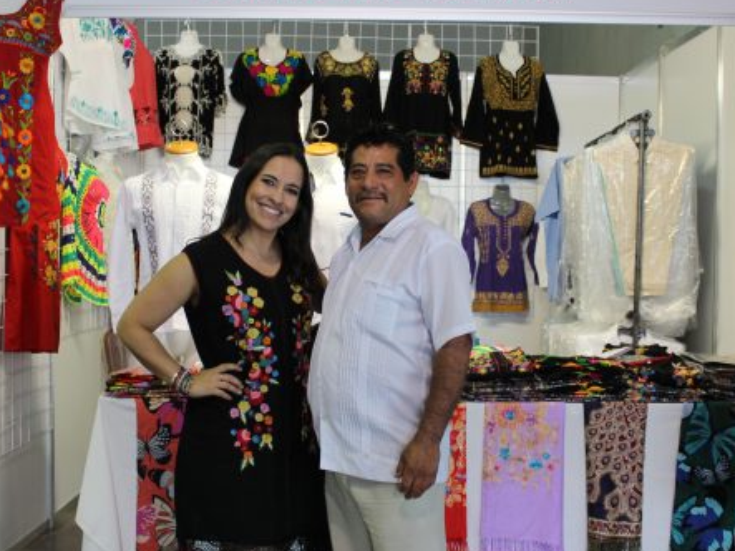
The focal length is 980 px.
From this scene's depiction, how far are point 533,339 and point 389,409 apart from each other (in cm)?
260

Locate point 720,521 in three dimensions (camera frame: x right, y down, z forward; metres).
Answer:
(1.09, 0.76, 2.99)

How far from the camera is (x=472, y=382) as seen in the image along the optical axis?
3.11 metres

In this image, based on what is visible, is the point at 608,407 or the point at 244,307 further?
the point at 608,407

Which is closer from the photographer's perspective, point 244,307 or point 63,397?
point 244,307

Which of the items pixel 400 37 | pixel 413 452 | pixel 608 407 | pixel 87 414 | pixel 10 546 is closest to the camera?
pixel 413 452

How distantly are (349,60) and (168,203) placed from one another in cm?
111

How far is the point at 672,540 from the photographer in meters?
3.01

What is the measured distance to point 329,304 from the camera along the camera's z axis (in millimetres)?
2167

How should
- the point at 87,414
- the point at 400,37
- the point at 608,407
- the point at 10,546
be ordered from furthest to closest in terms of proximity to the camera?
1. the point at 400,37
2. the point at 87,414
3. the point at 10,546
4. the point at 608,407

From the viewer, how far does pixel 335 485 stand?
219cm

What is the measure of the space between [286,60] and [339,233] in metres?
0.88

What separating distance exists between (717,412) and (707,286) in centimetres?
139

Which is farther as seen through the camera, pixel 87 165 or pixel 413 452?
pixel 87 165

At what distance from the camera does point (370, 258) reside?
83.8 inches

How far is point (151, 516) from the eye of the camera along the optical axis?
3037 mm

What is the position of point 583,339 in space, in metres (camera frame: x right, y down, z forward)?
(0.93, 0.28, 4.21)

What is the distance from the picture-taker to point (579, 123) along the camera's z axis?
15.6 ft

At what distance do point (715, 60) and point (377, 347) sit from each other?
2813 millimetres

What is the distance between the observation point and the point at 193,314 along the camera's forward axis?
2.26 meters

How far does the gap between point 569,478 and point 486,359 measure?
1.49 feet

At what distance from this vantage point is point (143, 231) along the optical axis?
12.8ft

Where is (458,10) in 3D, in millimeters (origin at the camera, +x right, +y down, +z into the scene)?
(310, -897, 3324)
